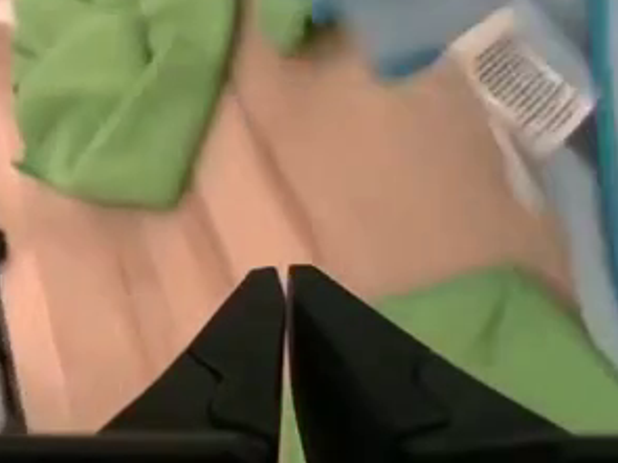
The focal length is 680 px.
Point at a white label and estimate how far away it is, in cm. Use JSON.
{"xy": [535, 101], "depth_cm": 21.8}
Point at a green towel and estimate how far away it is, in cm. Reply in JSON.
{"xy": [489, 319], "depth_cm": 24.1}
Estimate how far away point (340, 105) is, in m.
0.318
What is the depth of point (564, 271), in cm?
23.5
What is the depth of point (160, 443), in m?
0.035
